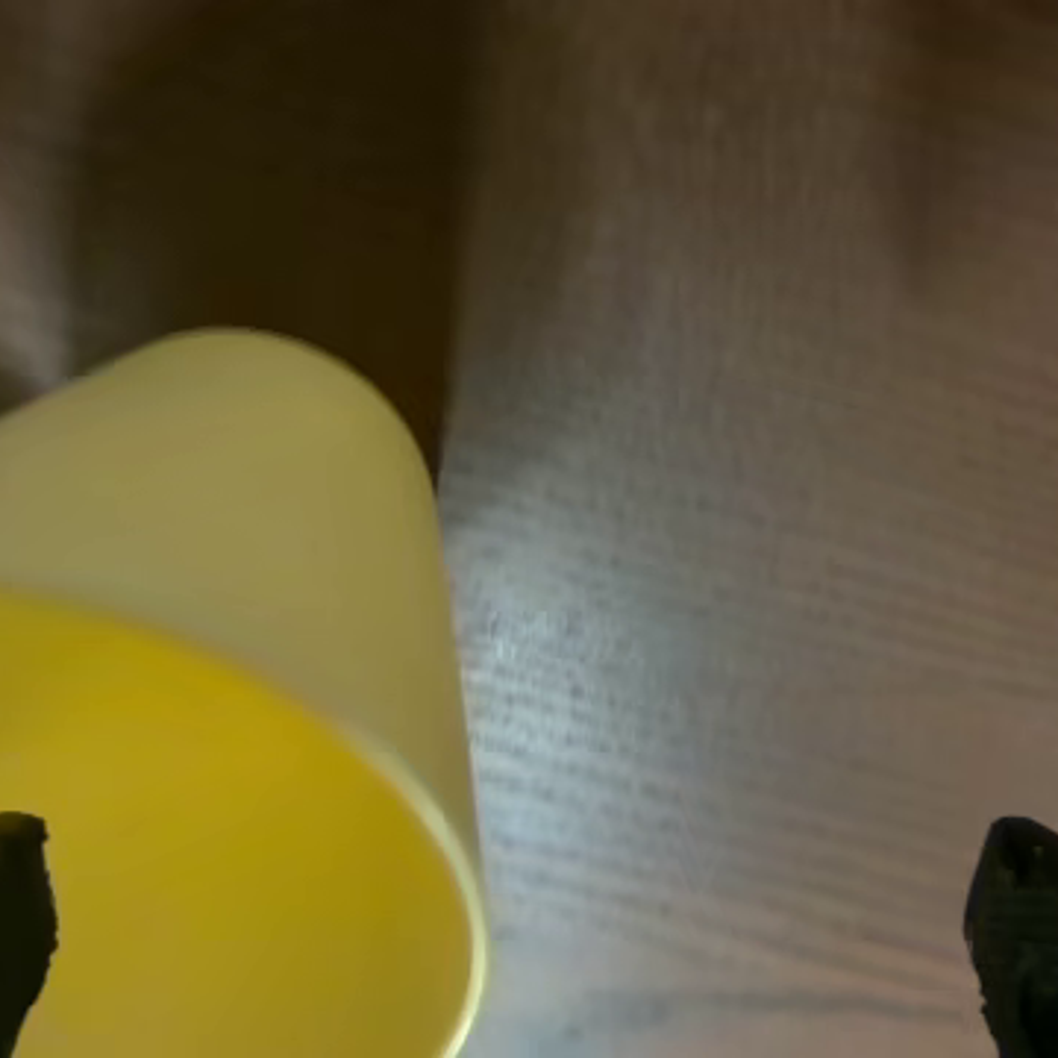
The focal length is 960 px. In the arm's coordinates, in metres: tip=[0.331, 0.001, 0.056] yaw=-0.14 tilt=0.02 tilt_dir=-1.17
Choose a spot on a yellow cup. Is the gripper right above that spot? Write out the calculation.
Yellow cup: pixel (127, 542)
Spot straight below the gripper: (490, 551)
Error right in the image ≈ -0.027 m
Error up in the image ≈ 0.040 m
Image right, in the arm's axes = (cos(yaw), sin(yaw)) = (cos(-0.14), sin(-0.14)) = (0.990, -0.140)
Image up, in the arm's axes = (-sin(yaw), cos(yaw)) = (0.140, 0.990)
Move = error right * image right + error up * image up = -0.027 * (0.990, -0.140) + 0.040 * (0.140, 0.990) = (-0.021, 0.043) m
Target = tip + move = (0.331, 0.001) + (-0.021, 0.043) = (0.310, 0.044) m
Length of the move = sqrt((-0.021)^2 + 0.043^2) = 0.048 m
Lined up (within 0.02 m)? 0.048 >= 0.02, so no
